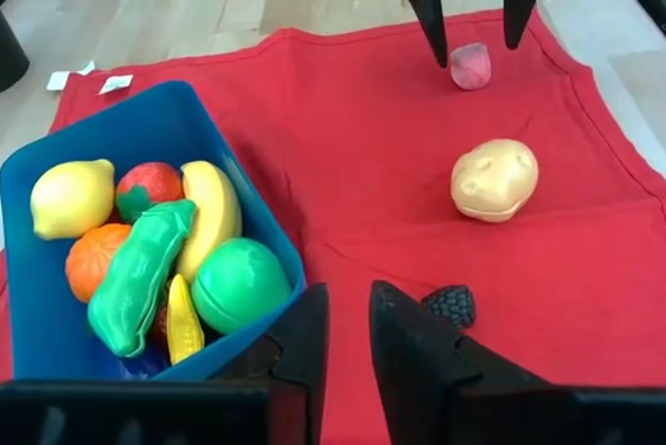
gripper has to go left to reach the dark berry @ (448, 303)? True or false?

false

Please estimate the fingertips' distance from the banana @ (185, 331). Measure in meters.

0.120 metres

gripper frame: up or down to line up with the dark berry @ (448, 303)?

down

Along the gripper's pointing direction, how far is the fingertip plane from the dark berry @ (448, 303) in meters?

0.086 metres

